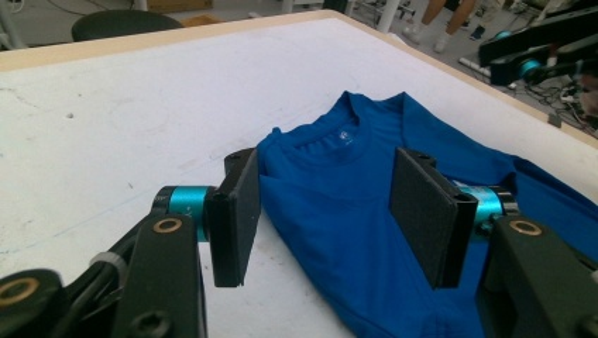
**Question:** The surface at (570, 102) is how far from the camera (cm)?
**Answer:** Approximately 258.8 centimeters.

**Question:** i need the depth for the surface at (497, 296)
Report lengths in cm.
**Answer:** Approximately 7.2 centimeters.

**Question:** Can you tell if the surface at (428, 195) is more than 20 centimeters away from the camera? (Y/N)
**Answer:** N.

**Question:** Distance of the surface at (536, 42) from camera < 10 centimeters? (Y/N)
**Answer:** N.

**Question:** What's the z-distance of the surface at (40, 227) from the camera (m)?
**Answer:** Approximately 0.189 meters.

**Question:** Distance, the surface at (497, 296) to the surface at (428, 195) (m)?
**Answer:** Approximately 0.029 meters.

